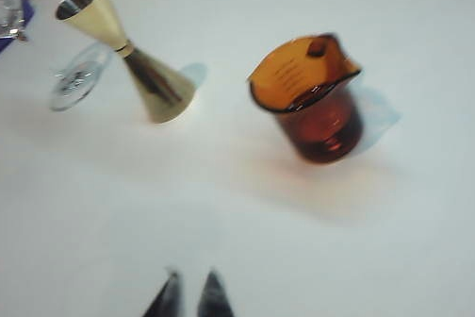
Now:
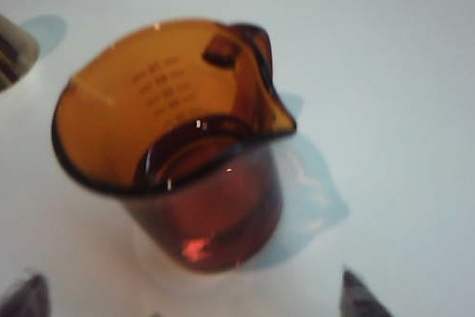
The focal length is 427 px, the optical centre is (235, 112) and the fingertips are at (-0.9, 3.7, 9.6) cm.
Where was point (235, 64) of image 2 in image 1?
[324, 54]
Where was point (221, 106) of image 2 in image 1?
[319, 78]
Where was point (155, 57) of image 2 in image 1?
[284, 60]
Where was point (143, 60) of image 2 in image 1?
[279, 63]
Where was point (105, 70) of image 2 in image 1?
[263, 71]
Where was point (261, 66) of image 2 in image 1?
[339, 48]
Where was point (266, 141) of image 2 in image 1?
[348, 78]
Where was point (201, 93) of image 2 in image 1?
[308, 74]
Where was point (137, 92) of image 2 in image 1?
[277, 80]
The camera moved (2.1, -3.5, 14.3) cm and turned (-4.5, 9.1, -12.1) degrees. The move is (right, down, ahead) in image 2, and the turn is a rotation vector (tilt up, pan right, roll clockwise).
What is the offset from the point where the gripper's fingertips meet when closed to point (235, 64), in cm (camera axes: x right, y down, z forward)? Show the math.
Same point in image 1: (324, 54)
Lens distortion: small, but the point shifts too little to triangulate reliably
Estimated depth ≈ 13.4 cm
Right of the camera = (x − centre x) × depth / focal length = (235 − 235) × 13.4 / 427 = 0.0 cm
Down from the camera = (y − centre y) × depth / focal length = (64 − 112) × 13.4 / 427 = -1.5 cm
Offset = (right, down, depth) − fingertips = (0.0, -1.5, 13.4) − (-0.9, 3.7, 9.6) = (0.9, -5.2, 3.8) cm
If I closed now, would that point be between the fingertips? no
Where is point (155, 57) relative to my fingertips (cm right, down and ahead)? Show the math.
Same point in image 1: (284, 60)
Lens distortion: small
Corrected for the turn = (284, 60) rotated by (4.5, -9.1, 12.1) degrees = (230, 31)
Disparity in x = 230 − 155 = 75 px
Pixels from centre = 230 − 235 = -5 px
Depth = (focal length × move right − pixels from centre × move ahead) / disparity = (427 × 2.1 − (-5) × 14.3) / 75 = (896.7 − (-71.5)) / 75 = 968.2 / 75 = 12.9 cm
Right of the camera = (x − centre x) × depth / focal length = (155 − 235) × 12.9 / 427 = -2.4 cm
Down from the camera = (y − centre y) × depth / focal length = (57 − 112) × 12.9 / 427 = -1.7 cm
Offset = (right, down, depth) − fingertips = (-2.4, -1.7, 12.9) − (-0.9, 3.7, 9.6) = (-1.5, -5.4, 3.3) cm
If I closed now, would that point be between the fingertips? no
